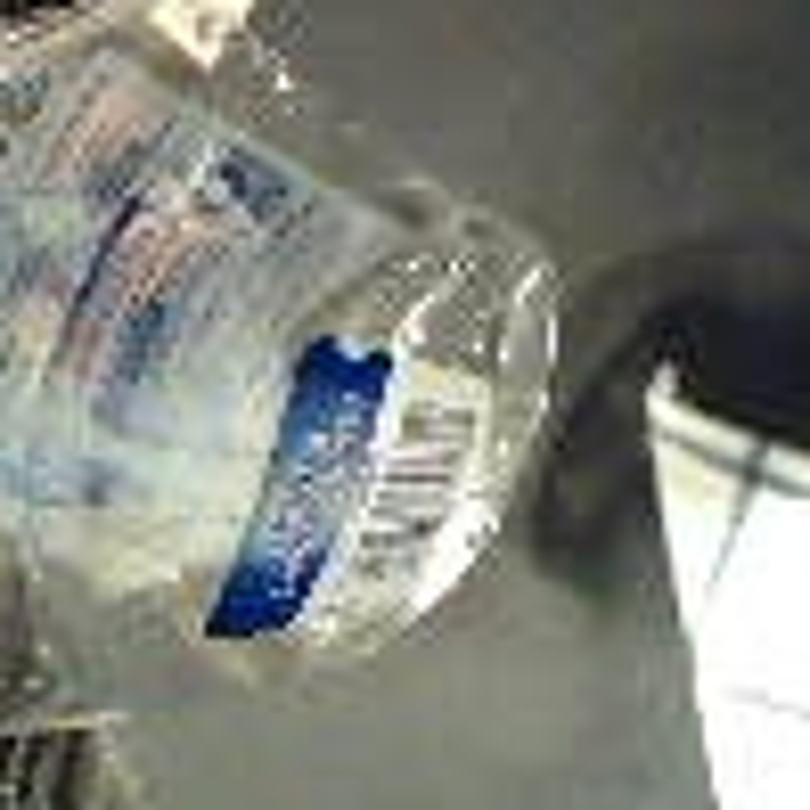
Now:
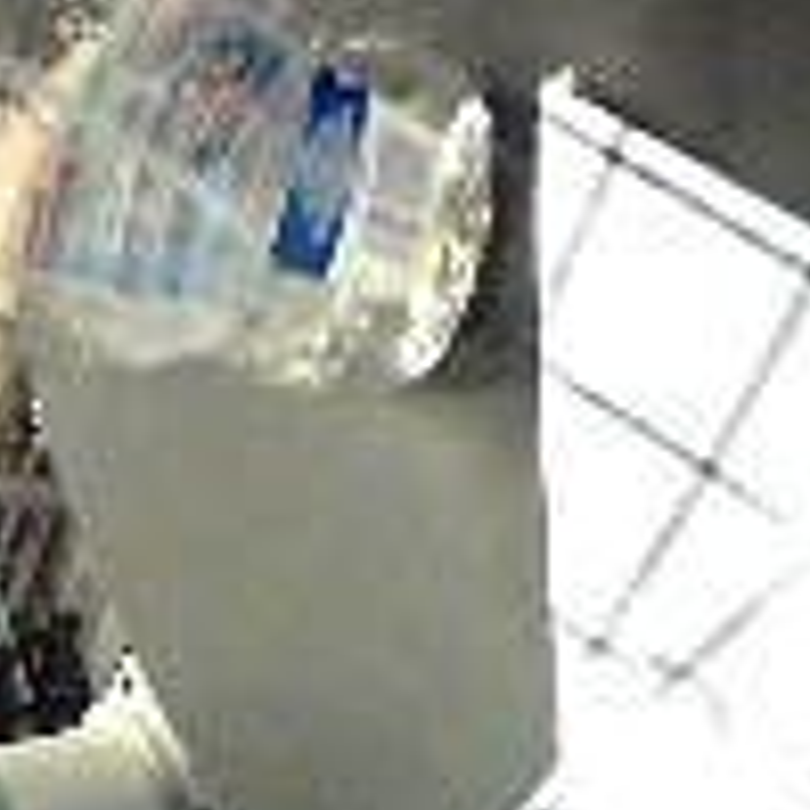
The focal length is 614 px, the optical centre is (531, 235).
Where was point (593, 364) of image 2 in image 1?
[751, 664]
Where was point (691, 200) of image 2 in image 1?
out of view
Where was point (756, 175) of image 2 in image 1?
out of view
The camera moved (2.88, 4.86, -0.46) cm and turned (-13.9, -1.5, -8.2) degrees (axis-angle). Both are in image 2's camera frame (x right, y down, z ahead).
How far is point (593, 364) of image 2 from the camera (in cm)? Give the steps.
Same point in image 1: (751, 664)
Lens distortion: too large to triangulate
Estimated depth ≈ 15.3 cm
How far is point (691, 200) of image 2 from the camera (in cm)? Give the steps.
Same point in image 1: out of view, so can't triangulate
Estimated depth ≈ 14.4 cm
